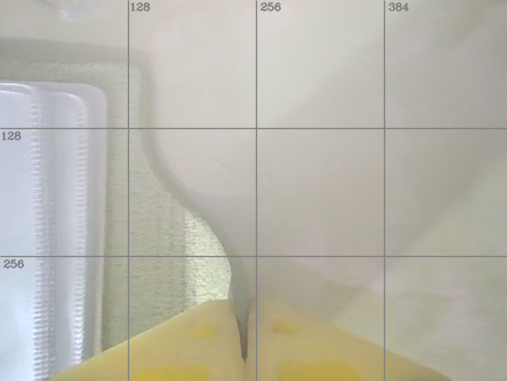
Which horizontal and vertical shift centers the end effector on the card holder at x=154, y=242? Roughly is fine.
left: 0.02 metres; up: 0.00 metres
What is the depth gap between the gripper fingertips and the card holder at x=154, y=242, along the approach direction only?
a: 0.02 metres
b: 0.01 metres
a
